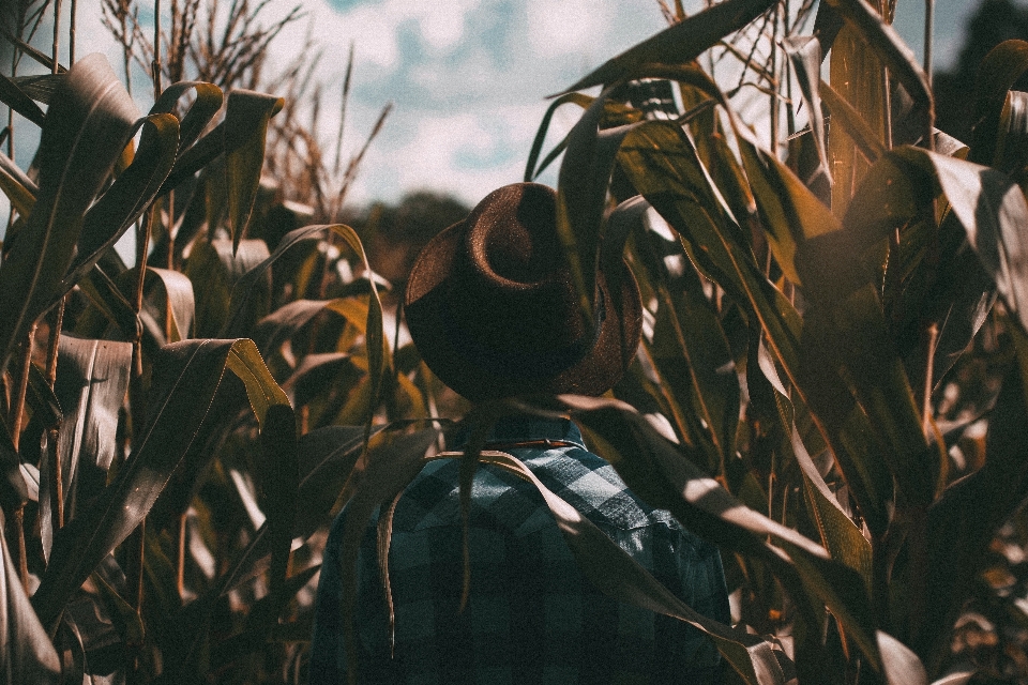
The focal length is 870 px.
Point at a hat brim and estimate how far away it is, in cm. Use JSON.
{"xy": [509, 377], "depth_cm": 116.9}
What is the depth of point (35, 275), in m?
0.866
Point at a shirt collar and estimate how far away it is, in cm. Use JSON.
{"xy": [525, 430], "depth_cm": 126.8}
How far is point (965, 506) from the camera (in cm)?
91.5
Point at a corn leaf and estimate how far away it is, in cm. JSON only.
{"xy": [721, 512], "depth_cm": 79.0}
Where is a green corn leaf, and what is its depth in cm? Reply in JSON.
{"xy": [754, 292], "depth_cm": 94.0}
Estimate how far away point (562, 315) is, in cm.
111.6
